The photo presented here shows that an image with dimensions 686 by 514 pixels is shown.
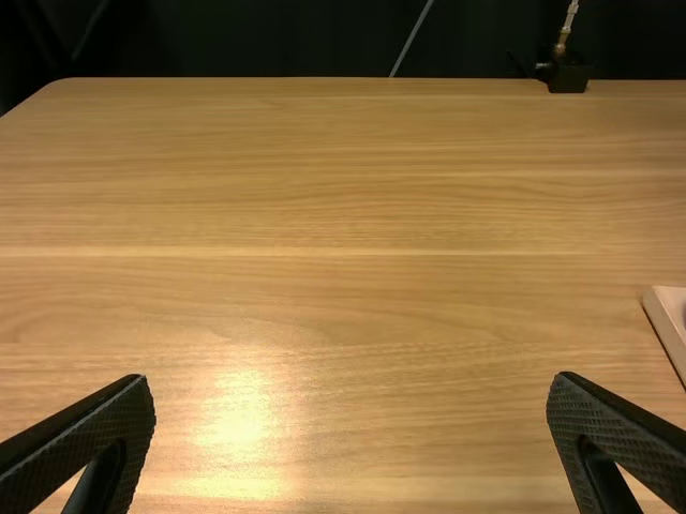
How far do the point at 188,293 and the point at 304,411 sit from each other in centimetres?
11.9

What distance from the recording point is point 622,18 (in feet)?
1.86

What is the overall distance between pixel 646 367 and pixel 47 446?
11.20 inches

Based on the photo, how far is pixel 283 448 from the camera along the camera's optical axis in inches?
8.15

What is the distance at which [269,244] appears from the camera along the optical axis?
12.58 inches

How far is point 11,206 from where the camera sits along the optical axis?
1.166 ft

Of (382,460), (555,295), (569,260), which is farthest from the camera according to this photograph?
(569,260)

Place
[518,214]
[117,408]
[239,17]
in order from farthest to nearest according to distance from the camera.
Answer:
[239,17], [518,214], [117,408]

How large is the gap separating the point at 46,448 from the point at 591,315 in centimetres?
29.0

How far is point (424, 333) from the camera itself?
10.19 inches

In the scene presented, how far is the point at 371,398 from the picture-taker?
0.23 m

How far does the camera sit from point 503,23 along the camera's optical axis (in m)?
0.58

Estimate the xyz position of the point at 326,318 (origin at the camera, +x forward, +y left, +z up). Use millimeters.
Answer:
(267, 13, -41)

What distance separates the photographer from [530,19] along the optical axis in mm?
574

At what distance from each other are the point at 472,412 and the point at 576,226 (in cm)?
19.6

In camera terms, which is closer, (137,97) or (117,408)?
(117,408)

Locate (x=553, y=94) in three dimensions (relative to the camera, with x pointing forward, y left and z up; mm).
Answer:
(532, -264, 205)

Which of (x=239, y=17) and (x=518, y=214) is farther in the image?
(x=239, y=17)

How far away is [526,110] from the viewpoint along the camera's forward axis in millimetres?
496

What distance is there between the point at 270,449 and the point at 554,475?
0.14 metres

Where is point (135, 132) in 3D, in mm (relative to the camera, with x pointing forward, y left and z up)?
(456, 231, 135)

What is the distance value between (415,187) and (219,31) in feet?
1.35

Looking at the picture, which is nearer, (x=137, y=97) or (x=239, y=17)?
(x=137, y=97)
